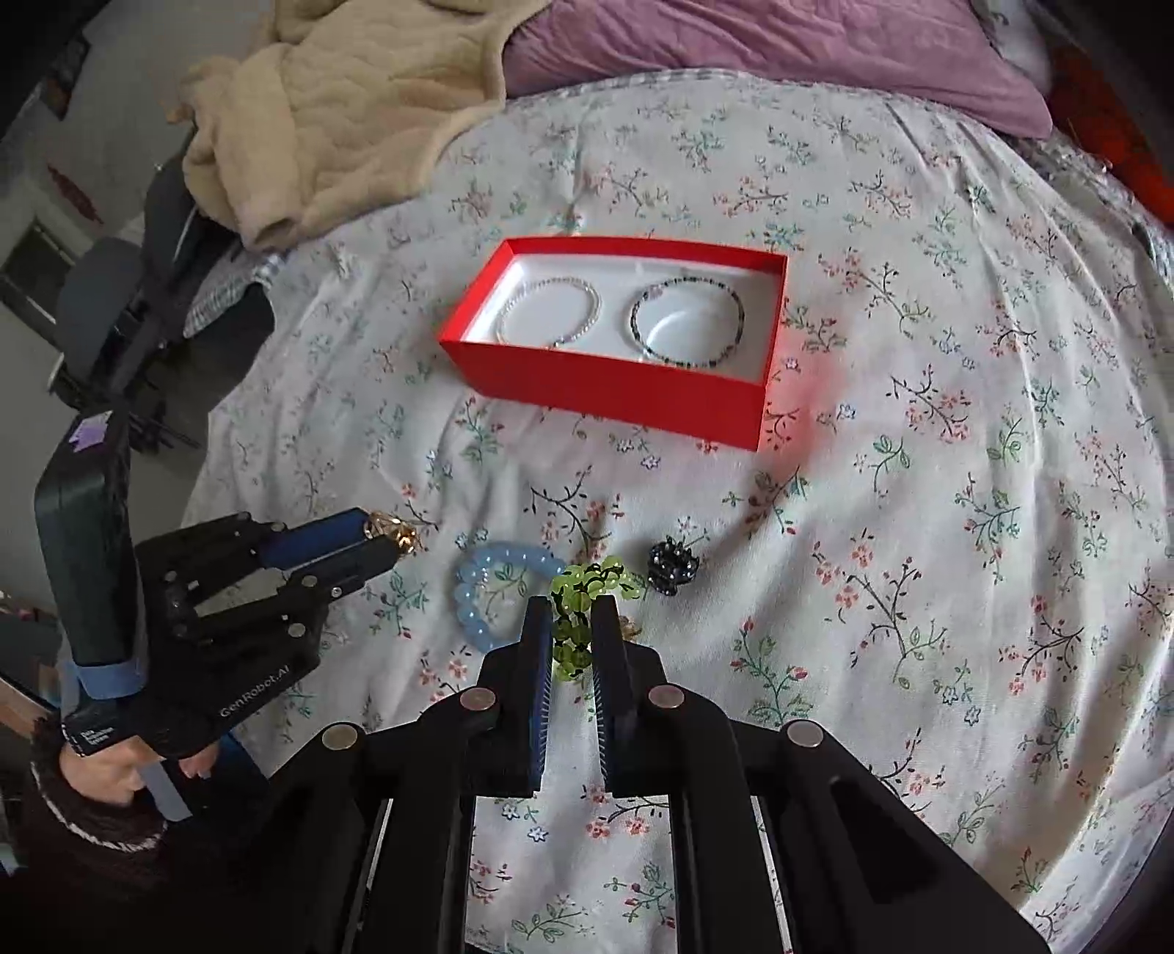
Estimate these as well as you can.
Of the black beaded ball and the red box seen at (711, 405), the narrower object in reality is the black beaded ball.
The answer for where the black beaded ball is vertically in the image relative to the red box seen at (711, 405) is down.
